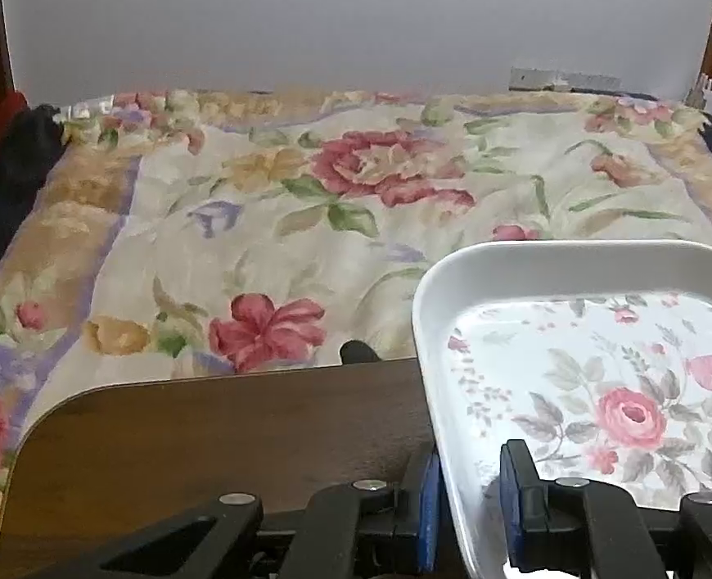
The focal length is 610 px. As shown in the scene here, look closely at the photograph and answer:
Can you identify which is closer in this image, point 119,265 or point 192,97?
point 119,265

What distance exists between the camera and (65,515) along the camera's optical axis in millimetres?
204

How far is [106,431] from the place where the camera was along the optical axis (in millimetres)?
237

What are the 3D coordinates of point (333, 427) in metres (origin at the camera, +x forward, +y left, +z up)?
(0.238, 0.010, -0.054)

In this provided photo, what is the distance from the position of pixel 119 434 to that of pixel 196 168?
78.5 centimetres

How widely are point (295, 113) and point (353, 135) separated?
153 mm

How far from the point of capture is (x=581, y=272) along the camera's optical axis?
20.2 centimetres

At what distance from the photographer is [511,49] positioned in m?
1.83

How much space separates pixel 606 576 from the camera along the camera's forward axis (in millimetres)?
64

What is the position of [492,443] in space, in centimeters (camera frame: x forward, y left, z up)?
(16.5, -3.8, -4.4)

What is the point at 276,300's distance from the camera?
2.318 feet

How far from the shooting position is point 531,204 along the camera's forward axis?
2.925 ft

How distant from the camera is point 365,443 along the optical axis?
232 mm

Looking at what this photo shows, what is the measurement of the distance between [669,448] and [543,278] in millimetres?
72

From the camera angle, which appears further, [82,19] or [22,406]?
[82,19]

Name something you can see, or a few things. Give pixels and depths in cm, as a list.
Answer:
- plate (603, 395): 17.9 cm

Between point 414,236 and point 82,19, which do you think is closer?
point 414,236

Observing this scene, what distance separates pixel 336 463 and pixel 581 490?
0.459 ft
